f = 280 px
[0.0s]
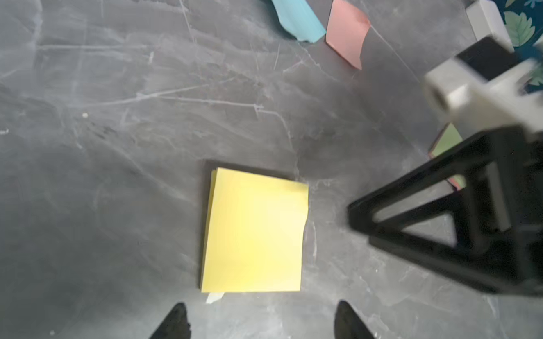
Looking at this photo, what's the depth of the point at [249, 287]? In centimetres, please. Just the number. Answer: 19.2
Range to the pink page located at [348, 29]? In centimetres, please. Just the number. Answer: 31.6
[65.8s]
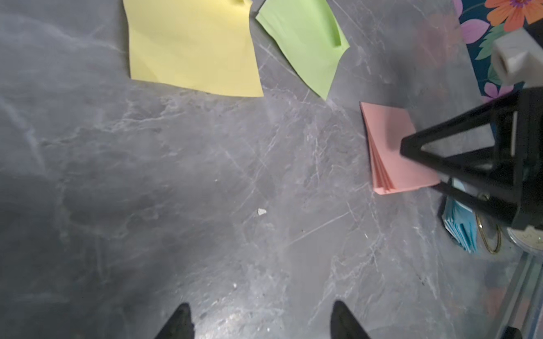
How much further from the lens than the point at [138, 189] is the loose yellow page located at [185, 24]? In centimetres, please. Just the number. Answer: 2.2
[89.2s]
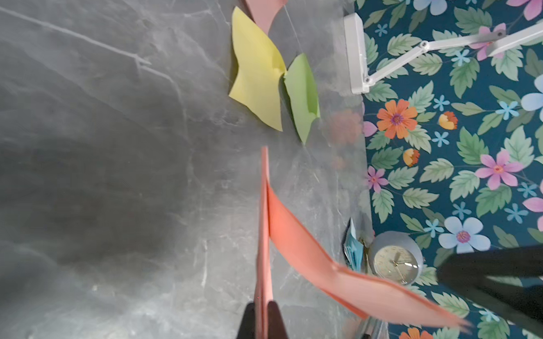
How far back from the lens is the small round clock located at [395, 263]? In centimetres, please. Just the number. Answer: 48.8
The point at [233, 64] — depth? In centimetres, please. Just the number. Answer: 20.9
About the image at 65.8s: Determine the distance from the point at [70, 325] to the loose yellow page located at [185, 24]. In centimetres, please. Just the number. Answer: 14.0
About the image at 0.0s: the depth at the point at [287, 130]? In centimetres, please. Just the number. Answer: 24.4
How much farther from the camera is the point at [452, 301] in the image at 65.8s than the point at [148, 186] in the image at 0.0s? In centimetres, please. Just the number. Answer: 9.8
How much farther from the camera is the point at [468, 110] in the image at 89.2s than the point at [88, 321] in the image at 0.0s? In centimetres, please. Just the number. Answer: 43.7
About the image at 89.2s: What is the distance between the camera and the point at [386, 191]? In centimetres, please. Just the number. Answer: 67.9
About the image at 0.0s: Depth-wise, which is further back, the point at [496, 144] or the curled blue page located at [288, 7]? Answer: curled blue page located at [288, 7]
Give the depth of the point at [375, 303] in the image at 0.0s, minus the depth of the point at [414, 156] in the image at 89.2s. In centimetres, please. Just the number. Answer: -39.5
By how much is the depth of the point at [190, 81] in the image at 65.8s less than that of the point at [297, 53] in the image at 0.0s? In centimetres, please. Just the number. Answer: 12.5
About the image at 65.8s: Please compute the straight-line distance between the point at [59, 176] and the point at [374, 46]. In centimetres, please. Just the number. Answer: 27.1
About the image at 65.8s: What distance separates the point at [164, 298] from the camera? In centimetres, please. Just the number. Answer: 12.6
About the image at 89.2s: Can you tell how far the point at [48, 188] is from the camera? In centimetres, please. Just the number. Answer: 10.3
